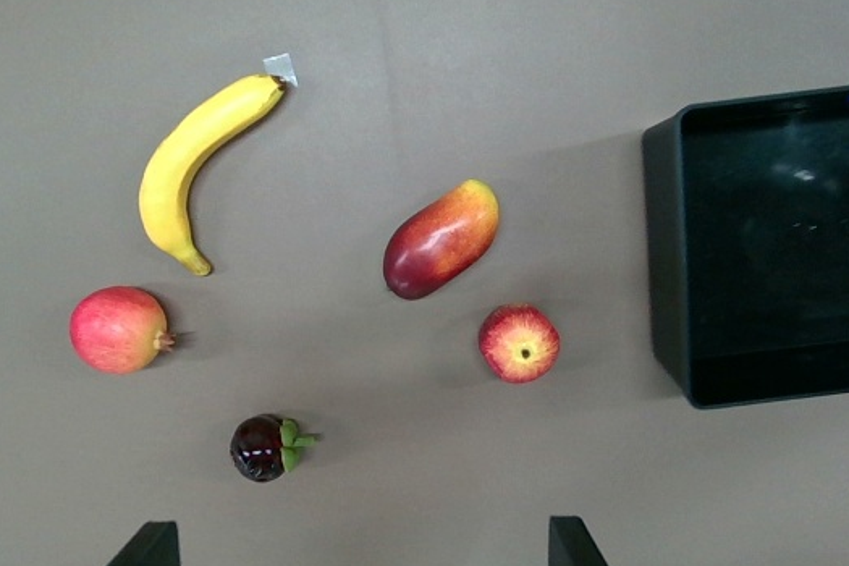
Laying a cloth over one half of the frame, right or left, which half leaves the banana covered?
left
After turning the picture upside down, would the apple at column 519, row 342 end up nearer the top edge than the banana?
yes
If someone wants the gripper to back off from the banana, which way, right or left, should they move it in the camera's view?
right
